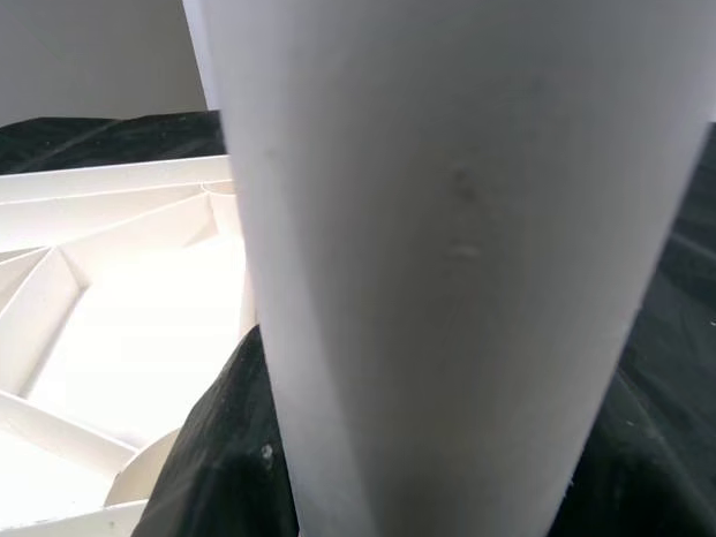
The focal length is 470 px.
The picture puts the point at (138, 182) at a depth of 12.0 inches.
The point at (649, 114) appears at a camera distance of 2.1 inches.
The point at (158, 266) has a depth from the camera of 11.5 inches.
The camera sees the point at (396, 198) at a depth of 2.0 inches.
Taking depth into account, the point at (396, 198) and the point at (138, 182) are 11.8 inches apart.
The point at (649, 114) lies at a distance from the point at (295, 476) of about 2.5 inches.
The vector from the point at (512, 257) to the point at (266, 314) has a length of 1.2 inches.
